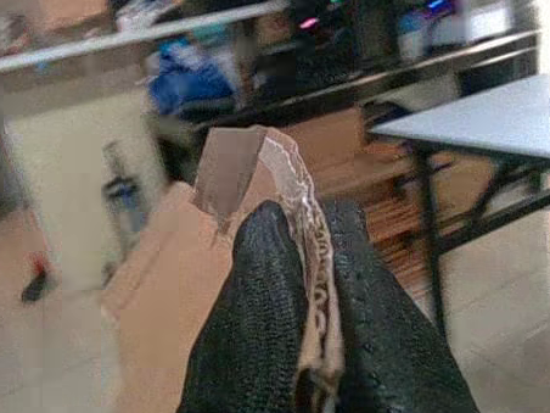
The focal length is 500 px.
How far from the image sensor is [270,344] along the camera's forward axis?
0.207ft

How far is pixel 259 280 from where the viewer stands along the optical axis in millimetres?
72

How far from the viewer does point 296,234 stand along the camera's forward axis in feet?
0.26

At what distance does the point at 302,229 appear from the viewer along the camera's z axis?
3.13 inches

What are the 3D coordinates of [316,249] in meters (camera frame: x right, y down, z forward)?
(0.006, 0.006, 0.073)

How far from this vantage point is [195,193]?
0.19m

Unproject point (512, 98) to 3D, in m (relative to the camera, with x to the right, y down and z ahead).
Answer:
(0.452, -0.207, 0.947)

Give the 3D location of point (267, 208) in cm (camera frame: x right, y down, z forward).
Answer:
(-0.2, 0.0, 9.0)

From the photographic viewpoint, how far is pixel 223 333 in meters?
0.07

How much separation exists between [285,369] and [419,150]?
0.90 m

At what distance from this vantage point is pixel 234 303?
0.07m

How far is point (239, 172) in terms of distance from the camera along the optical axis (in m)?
0.15

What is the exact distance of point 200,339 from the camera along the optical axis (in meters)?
0.07

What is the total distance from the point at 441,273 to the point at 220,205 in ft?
2.83
